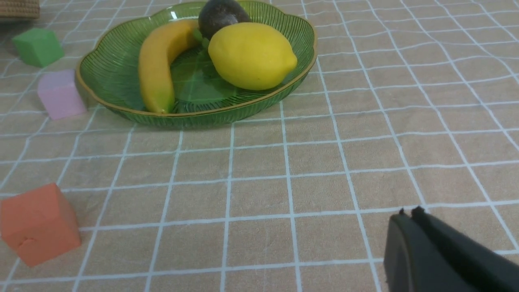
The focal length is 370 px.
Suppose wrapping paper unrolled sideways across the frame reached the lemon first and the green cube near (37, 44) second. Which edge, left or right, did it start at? right
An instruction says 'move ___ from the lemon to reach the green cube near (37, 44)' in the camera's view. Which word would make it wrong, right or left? right
